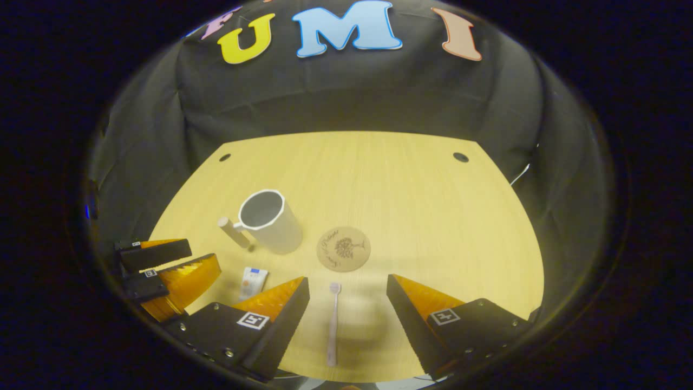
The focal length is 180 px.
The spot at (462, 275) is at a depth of 9 inches.
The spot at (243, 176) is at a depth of 18 inches.
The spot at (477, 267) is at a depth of 9 inches.
